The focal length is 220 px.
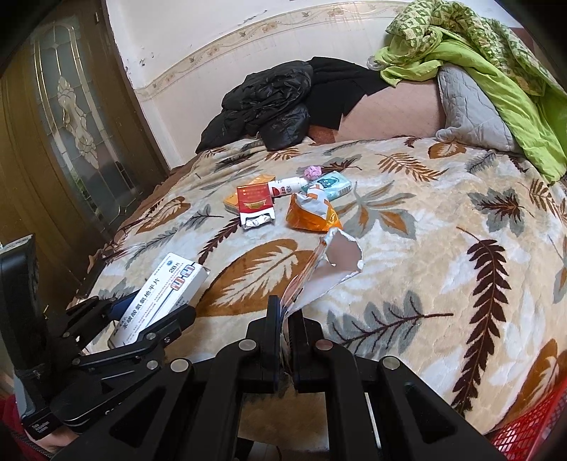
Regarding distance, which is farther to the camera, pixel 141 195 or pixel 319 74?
pixel 141 195

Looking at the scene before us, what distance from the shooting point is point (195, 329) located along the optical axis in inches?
8.67

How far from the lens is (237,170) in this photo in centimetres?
59.1

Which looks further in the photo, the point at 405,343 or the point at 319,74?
the point at 319,74

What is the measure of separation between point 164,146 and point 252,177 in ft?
3.154

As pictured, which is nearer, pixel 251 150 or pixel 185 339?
pixel 185 339

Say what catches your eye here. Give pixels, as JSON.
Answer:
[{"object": "red basket", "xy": [532, 426]}]

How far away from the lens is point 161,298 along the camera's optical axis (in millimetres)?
158

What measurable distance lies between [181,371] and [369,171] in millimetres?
433

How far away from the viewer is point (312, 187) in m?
0.271

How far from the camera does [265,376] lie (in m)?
0.071

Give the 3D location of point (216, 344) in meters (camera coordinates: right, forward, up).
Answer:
(-0.065, 0.200, -0.101)

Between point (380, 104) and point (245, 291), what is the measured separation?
0.676 meters

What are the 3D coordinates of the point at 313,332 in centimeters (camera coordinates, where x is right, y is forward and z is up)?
(1.5, 9.2, -3.9)

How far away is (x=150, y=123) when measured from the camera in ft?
3.113

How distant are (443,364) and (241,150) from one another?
752 millimetres

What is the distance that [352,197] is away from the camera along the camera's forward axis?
33.3 centimetres

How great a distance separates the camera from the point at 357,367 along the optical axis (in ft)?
0.232
